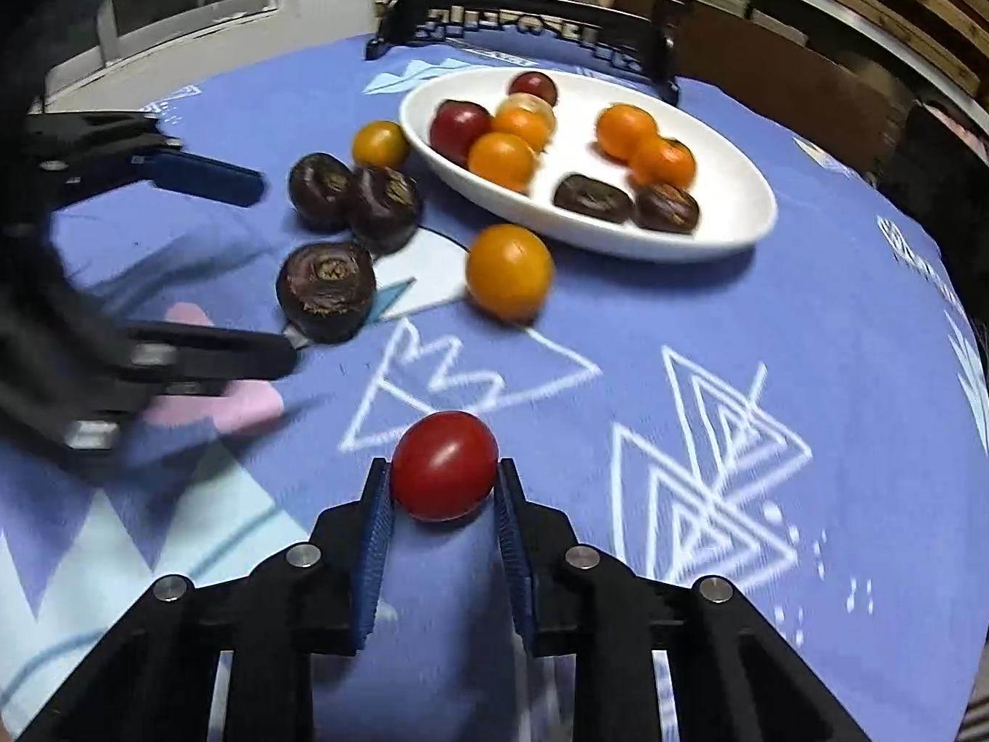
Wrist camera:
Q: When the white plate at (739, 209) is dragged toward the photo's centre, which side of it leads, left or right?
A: left
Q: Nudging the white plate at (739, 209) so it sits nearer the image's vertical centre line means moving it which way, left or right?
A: left
